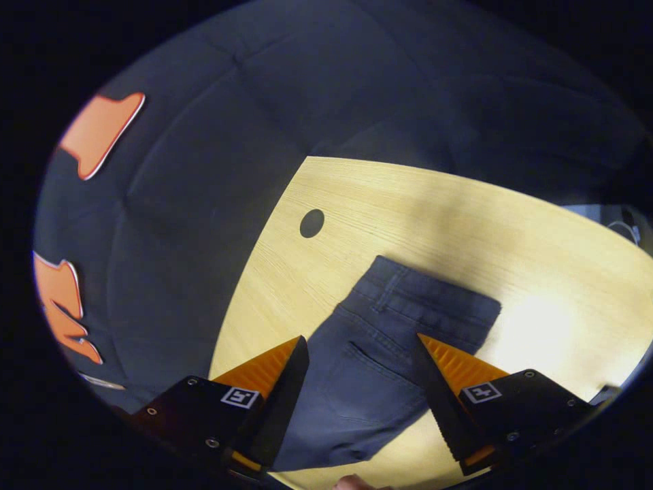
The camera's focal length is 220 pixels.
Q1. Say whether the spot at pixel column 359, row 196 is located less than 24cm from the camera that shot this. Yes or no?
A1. No.

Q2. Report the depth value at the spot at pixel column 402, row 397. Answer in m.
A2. About 0.170m.

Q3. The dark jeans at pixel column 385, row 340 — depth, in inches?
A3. That's 8.4in.

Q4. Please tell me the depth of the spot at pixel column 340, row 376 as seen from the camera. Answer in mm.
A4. 230mm or so.

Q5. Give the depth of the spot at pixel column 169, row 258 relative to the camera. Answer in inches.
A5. Around 12.9in.

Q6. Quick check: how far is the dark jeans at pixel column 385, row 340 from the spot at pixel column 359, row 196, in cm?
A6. approx 23.8cm

